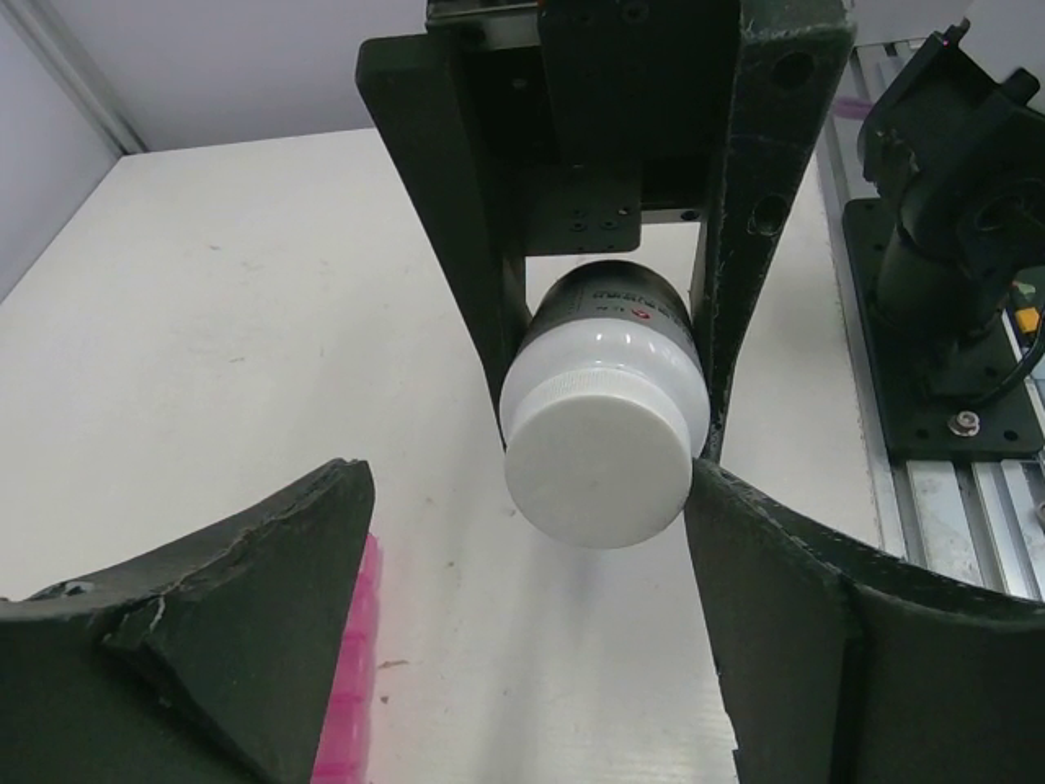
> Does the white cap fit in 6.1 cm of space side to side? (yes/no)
yes
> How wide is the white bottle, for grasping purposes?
approx. 4.9 cm
